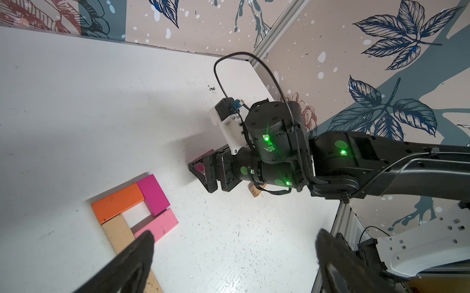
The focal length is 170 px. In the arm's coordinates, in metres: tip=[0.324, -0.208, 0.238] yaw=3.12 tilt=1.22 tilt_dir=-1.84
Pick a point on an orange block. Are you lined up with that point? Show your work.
Orange block: pixel (121, 200)
Where the gripper would land if it went straight down: (147, 264)
Gap right in the image ~ -0.062 m
Gap up in the image ~ 0.071 m
Image right, in the arm's axes = (cos(yaw), sin(yaw)) = (cos(3.12), sin(3.12)) = (-1.000, 0.022)
Image up, in the arm's axes = (-sin(yaw), cos(yaw)) = (-0.022, -1.000)
Move = gap right * image right + gap up * image up = -0.062 * (-1.000, 0.022) + 0.071 * (-0.022, -1.000) = (0.060, -0.072) m
Goal = tip + move = (0.324, -0.208) + (0.060, -0.072) = (0.384, -0.280) m
Length of the move = sqrt(0.060**2 + (-0.072)**2) = 0.094 m
Lined up (within 0.02 m)? 0.094 >= 0.02, so no
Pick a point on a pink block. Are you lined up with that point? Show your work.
Pink block: pixel (162, 224)
Where the gripper would land if it went straight down: (147, 264)
Gap right in the image ~ 0.004 m
Gap up in the image ~ 0.049 m
Image right, in the arm's axes = (cos(yaw), sin(yaw)) = (cos(3.12), sin(3.12)) = (-1.000, 0.022)
Image up, in the arm's axes = (-sin(yaw), cos(yaw)) = (-0.022, -1.000)
Move = gap right * image right + gap up * image up = 0.004 * (-1.000, 0.022) + 0.049 * (-0.022, -1.000) = (-0.005, -0.049) m
Goal = tip + move = (0.324, -0.208) + (-0.005, -0.049) = (0.319, -0.257) m
Length of the move = sqrt((-0.005)**2 + (-0.049)**2) = 0.049 m
Lined up (within 0.02 m)? 0.049 >= 0.02, so no
